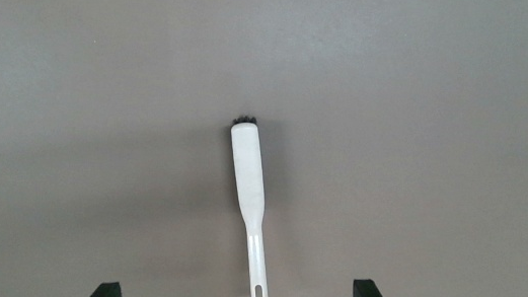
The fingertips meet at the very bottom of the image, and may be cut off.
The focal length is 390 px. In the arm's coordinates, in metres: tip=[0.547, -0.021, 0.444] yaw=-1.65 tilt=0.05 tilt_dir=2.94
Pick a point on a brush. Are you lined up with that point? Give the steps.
Brush: pixel (248, 171)
Spot straight below the gripper: (255, 140)
Offset right in the image ≈ -0.010 m
Offset up in the image ≈ -0.047 m
Image right, in the arm's axes = (cos(yaw), sin(yaw)) = (cos(-1.65), sin(-1.65)) = (-0.079, -0.997)
Image up, in the arm's axes = (-sin(yaw), cos(yaw)) = (0.997, -0.079)
Move = offset right × image right + offset up × image up = -0.010 × (-0.079, -0.997) + (-0.047) × (0.997, -0.079) = (-0.046, 0.014) m
Target = tip + move = (0.547, -0.021) + (-0.046, 0.014) = (0.501, -0.007) m
Distance to move = √((-0.046)² + 0.014²) = 0.048 m
Lined up (within 0.02 m)? 0.048 ≥ 0.02, so no
